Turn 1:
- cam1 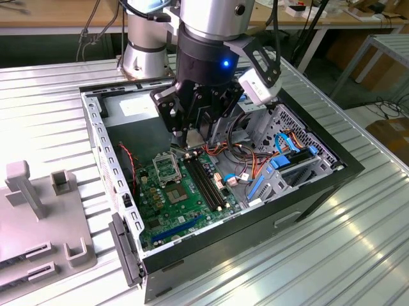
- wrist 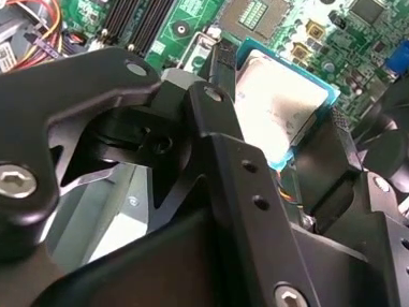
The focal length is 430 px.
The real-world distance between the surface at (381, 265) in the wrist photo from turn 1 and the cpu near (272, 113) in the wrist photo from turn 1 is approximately 0.078 meters.
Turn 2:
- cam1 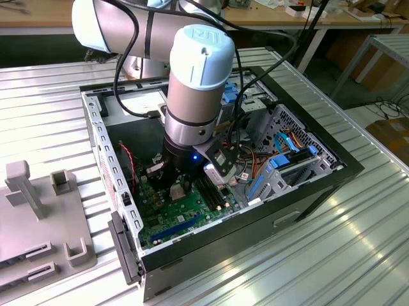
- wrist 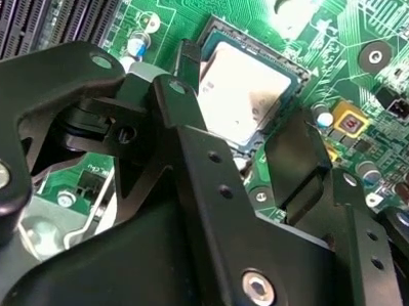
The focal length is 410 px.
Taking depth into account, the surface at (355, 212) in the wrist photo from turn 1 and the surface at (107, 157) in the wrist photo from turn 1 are 0.067 meters apart.
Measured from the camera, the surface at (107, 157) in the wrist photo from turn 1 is 0.110 meters away.
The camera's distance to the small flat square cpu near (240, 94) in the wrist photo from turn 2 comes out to 0.149 meters.
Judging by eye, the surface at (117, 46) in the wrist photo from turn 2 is 0.147 meters from the camera.
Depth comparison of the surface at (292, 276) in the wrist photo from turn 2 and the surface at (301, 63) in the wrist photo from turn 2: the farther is the surface at (301, 63) in the wrist photo from turn 2.
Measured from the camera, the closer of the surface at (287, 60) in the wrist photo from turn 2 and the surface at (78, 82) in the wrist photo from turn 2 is the surface at (78, 82) in the wrist photo from turn 2.
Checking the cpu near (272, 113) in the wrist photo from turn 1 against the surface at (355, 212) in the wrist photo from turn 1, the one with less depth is the surface at (355, 212) in the wrist photo from turn 1.
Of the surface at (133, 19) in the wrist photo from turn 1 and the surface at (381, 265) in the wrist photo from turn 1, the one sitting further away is the surface at (133, 19) in the wrist photo from turn 1.
